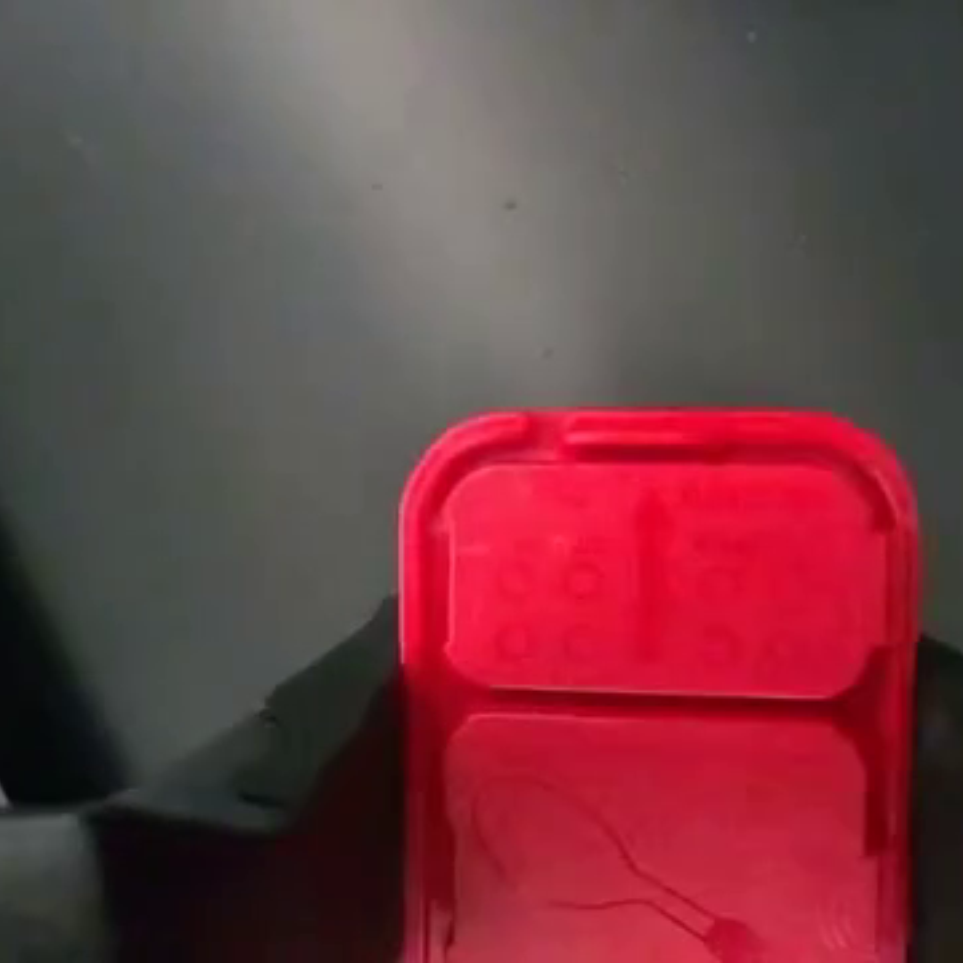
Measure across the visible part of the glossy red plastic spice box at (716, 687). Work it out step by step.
Real size ≈ 4.6 cm
Endpoints: (405, 687), (910, 687)
Size in pixels = 910 - 405 = 505 px
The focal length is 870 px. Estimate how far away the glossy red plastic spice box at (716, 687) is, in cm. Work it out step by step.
Depth = focal length · real size / size in pixels = 870 · 4.6 / 505 = 7.9 cm
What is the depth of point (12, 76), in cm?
16.8
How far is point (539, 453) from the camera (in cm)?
8.0
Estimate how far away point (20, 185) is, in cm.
16.8
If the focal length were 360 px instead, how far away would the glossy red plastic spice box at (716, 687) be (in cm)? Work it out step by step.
Depth = focal length · real size / size in pixels = 360 · 4.6 / 505 = 3.3 cm
